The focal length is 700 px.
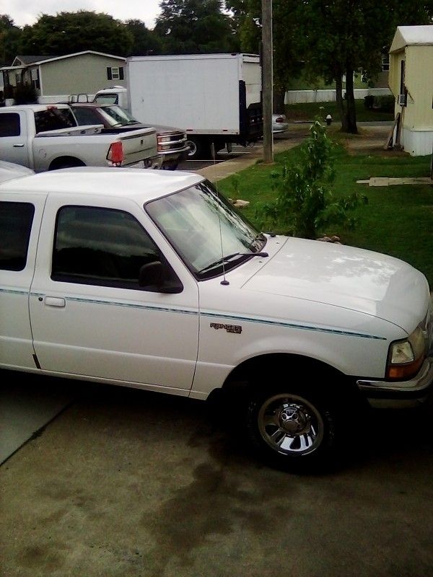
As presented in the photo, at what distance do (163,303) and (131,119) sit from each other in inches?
548

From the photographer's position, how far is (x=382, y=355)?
3.99 m

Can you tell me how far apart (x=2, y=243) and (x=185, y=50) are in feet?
232

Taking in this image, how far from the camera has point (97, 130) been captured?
14.2 meters

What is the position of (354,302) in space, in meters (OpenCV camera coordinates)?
(0.83, 0.08, 4.16)

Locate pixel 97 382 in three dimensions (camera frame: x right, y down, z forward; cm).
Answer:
(-81, 64, 473)

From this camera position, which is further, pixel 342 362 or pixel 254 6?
pixel 254 6

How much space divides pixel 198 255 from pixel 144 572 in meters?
1.98

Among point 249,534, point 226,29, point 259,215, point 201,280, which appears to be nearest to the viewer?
point 249,534

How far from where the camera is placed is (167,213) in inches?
184

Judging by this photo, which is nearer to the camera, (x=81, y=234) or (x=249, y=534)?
(x=249, y=534)

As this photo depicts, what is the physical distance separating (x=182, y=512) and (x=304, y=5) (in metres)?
25.3

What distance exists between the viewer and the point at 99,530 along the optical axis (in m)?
3.76

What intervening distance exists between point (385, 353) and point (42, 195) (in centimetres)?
249

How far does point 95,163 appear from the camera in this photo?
12.4 meters

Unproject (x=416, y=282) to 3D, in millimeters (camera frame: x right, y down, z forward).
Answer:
(1392, -43, 4848)

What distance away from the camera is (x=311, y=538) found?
3.66 metres

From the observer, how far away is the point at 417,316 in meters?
4.26

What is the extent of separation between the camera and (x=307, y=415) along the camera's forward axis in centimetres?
418

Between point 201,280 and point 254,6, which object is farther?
point 254,6

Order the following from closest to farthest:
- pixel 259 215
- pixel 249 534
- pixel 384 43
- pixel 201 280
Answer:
pixel 249 534
pixel 201 280
pixel 259 215
pixel 384 43

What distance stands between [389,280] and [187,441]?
174cm

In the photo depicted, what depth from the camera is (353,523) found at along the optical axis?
3.78 metres
